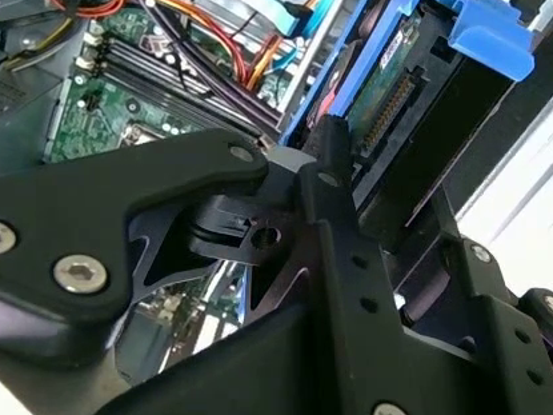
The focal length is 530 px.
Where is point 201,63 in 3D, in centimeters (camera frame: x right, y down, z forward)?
(-4.6, -9.1, 33.9)

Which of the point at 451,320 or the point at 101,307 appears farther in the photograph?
the point at 451,320

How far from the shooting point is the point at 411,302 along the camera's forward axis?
0.417 feet

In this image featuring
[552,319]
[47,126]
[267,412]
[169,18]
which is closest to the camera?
[267,412]

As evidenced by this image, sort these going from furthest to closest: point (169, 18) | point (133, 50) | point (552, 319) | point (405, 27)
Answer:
point (133, 50), point (169, 18), point (405, 27), point (552, 319)

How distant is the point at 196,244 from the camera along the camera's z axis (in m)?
0.109

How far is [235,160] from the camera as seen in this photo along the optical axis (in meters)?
0.108

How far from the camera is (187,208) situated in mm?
107

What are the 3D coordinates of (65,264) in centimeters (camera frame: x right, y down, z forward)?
(-2.7, 0.7, 7.2)

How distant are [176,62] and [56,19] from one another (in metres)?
0.096

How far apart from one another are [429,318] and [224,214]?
5.3 cm

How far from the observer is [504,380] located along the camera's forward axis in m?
0.079

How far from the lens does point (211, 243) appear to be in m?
0.110

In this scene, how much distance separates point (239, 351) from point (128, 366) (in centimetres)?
39.4

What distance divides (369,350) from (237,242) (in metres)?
0.046

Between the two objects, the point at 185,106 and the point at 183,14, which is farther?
the point at 185,106

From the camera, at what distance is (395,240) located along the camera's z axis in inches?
5.47

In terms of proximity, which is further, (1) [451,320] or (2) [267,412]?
(1) [451,320]

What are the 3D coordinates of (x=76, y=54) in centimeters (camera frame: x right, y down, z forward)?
(-15.4, -11.9, 42.5)

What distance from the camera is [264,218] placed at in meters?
0.111

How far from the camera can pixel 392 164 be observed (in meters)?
0.131

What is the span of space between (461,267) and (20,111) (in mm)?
365
